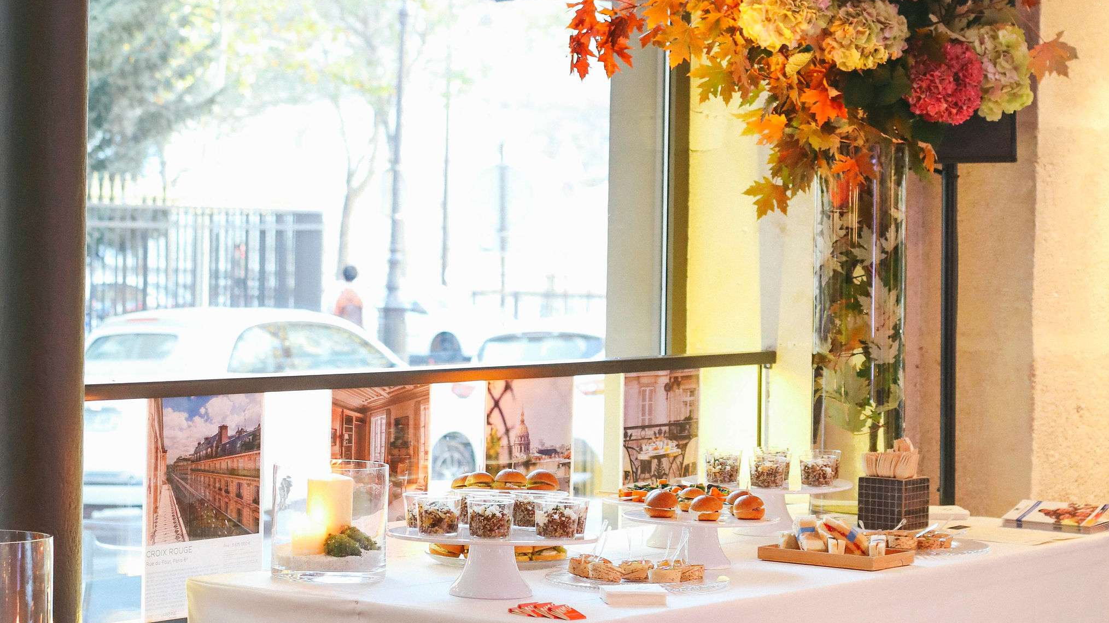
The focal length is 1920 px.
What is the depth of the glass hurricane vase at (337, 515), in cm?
302.0
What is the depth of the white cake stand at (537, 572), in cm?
290.0
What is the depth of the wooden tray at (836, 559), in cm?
329.9
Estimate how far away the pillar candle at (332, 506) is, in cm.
302.0
